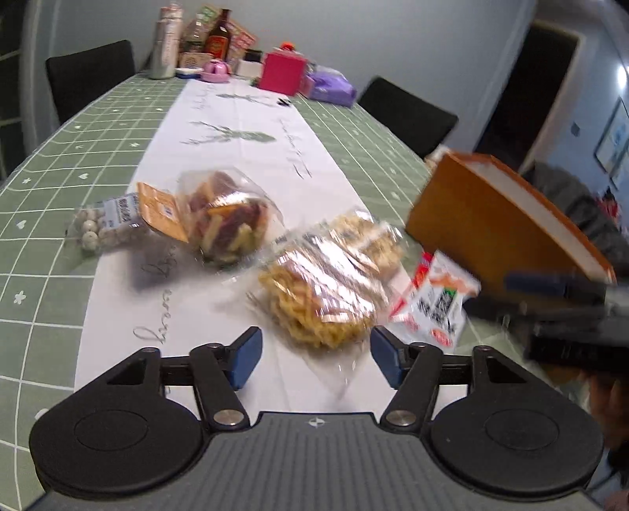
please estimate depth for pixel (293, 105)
69.3 centimetres

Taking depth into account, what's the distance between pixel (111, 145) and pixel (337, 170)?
35.9 centimetres

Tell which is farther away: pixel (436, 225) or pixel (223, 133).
pixel (223, 133)

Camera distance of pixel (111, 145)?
33.5 centimetres

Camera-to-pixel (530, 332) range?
11.7 centimetres

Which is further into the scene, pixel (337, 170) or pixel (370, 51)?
pixel (370, 51)

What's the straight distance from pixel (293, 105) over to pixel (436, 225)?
55.8 centimetres

